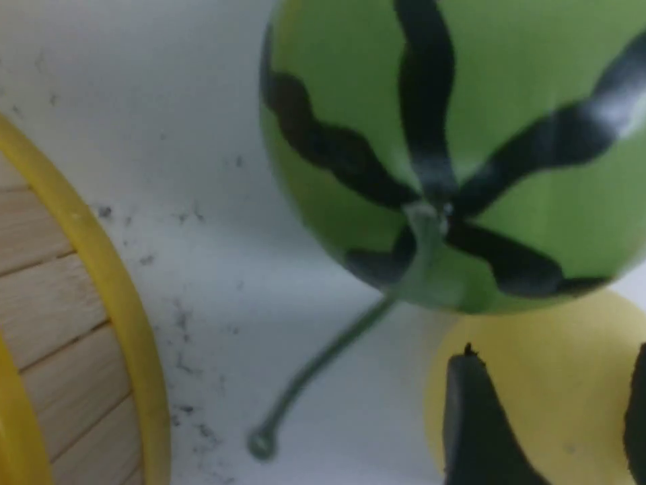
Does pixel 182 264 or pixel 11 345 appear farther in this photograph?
pixel 182 264

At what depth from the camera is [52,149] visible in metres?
0.154

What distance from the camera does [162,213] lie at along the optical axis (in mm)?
152

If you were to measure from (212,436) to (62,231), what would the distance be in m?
0.064

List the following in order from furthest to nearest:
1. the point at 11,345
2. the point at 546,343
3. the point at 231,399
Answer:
the point at 231,399, the point at 546,343, the point at 11,345

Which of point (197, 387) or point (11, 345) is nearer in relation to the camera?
point (11, 345)

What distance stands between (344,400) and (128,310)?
0.191 feet

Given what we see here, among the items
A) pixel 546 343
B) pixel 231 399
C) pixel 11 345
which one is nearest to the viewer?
pixel 11 345

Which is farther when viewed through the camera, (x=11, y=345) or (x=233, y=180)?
(x=233, y=180)

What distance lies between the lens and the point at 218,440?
158 mm

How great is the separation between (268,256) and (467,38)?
0.085 m

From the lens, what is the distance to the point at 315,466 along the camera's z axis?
0.510ft

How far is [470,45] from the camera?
0.075 metres

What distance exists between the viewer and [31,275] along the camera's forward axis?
12.7 centimetres

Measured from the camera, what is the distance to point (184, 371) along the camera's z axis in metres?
0.157

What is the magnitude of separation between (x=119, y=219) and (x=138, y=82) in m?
0.034

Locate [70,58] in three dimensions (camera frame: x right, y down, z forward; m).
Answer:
(-0.062, -0.045, 0.150)

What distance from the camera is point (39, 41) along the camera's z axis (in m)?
0.151

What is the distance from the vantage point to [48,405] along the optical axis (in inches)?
4.61

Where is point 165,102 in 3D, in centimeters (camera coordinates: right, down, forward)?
(-3.8, -3.4, 14.8)

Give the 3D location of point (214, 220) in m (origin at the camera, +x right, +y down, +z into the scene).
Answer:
(-0.027, -0.005, 0.150)

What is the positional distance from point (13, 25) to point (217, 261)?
0.076m
